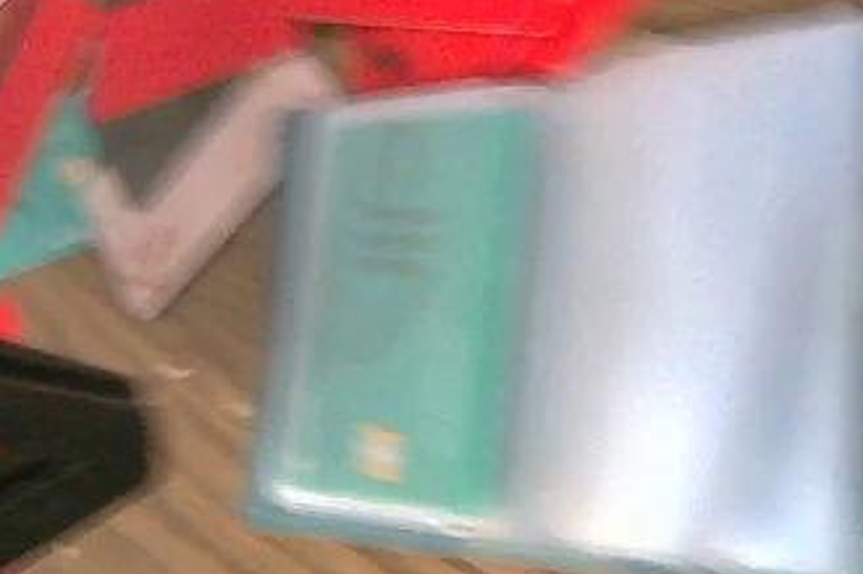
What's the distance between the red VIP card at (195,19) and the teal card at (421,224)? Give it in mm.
123 mm.
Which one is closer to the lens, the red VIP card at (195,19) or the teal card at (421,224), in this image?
The teal card.
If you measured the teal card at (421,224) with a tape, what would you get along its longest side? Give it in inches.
3.2 in.
